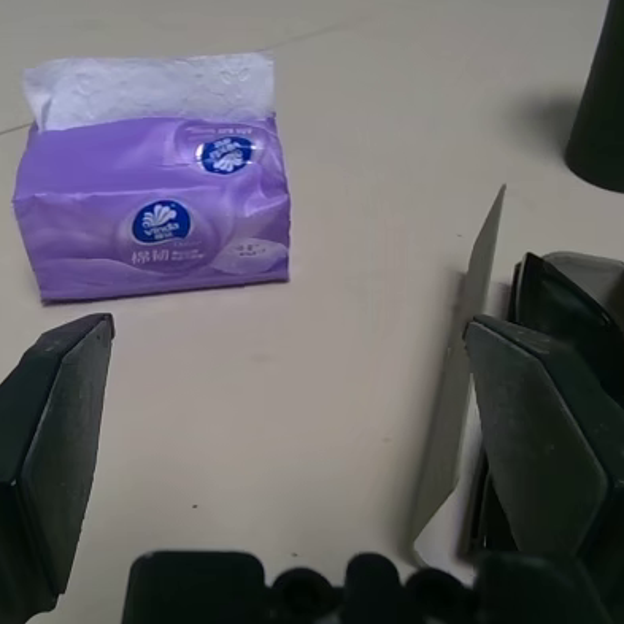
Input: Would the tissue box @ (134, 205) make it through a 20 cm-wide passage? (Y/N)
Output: Y
